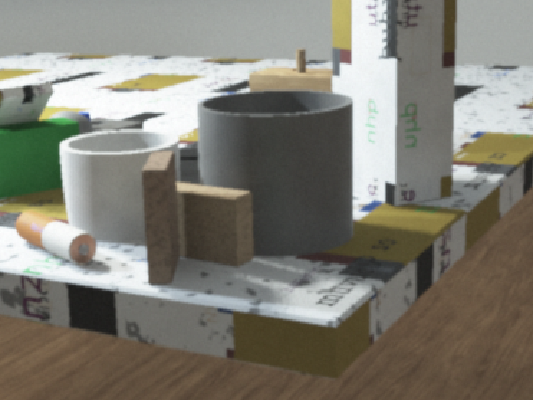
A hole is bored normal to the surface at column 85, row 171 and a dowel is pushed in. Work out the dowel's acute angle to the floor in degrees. 1
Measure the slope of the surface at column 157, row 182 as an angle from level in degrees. 90
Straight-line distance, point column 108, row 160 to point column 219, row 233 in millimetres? 85
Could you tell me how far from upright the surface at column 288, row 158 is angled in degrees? 0
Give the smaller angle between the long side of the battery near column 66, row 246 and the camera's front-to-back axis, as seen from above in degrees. 40
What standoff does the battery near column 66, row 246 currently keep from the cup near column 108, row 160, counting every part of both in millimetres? 14
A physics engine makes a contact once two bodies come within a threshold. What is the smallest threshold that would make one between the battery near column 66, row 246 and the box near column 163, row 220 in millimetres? 33
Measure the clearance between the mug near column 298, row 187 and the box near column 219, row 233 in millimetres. 4
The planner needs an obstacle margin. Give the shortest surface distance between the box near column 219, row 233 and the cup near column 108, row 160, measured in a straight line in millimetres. 15
